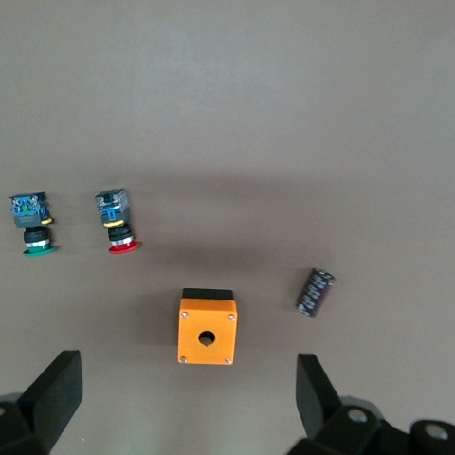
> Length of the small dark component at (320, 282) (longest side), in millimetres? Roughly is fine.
66
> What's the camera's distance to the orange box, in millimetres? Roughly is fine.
457
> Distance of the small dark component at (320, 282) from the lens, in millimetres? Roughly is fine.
489
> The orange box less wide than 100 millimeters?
yes
